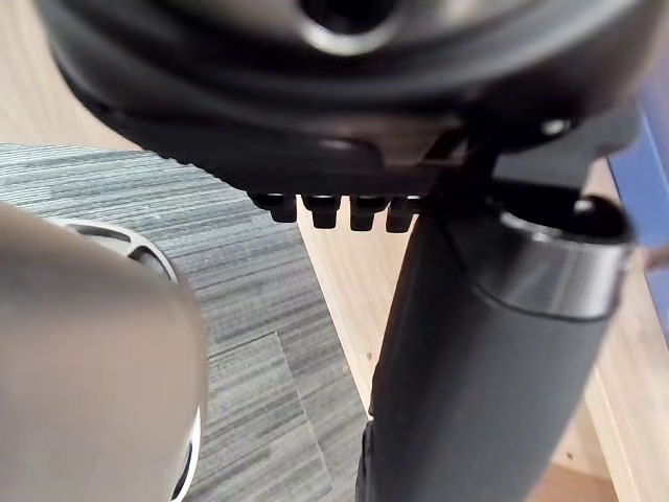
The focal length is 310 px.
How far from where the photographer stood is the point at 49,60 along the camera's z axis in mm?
297

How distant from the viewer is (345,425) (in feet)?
2.057

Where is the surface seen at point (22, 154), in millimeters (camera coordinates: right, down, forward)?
(-496, -174, 466)

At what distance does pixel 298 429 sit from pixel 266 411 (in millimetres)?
73

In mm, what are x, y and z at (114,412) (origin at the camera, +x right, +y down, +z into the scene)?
(-88, 55, 118)

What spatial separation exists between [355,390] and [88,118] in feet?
2.041

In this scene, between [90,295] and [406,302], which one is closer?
[406,302]

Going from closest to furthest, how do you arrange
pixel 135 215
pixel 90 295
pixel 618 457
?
pixel 90 295
pixel 618 457
pixel 135 215

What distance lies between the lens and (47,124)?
0.391 m

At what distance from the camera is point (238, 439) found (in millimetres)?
540

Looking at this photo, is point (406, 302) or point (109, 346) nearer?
point (406, 302)

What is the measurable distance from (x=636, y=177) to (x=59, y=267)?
407 millimetres

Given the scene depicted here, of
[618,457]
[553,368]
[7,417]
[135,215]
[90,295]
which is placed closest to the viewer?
[553,368]

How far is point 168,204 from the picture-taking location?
549mm

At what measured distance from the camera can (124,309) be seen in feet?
0.437

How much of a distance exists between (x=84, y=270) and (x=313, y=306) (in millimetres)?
524

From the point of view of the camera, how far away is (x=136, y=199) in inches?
20.79

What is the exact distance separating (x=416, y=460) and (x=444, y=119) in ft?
0.193

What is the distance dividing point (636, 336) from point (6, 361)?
1.279 feet

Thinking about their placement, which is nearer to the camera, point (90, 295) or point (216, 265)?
point (90, 295)

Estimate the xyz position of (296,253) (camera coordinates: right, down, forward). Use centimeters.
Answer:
(-10.3, -2.9, 64.0)

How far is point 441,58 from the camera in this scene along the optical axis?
4.0 centimetres

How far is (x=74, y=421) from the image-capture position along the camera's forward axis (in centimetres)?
10.0
